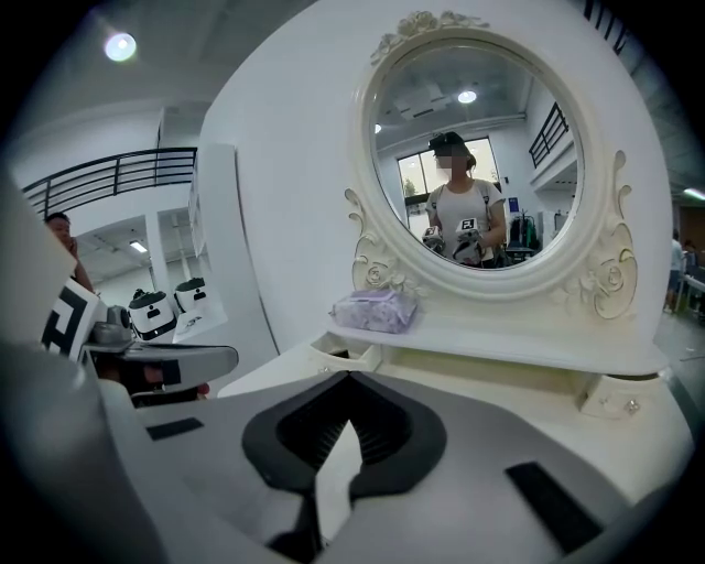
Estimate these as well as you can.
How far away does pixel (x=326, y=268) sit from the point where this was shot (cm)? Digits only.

56.9

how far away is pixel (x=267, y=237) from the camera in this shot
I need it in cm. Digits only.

76.8

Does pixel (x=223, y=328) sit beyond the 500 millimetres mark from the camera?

yes

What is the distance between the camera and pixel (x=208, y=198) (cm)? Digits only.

72.0

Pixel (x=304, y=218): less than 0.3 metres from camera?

no

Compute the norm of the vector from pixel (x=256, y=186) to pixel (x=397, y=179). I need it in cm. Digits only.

77.1

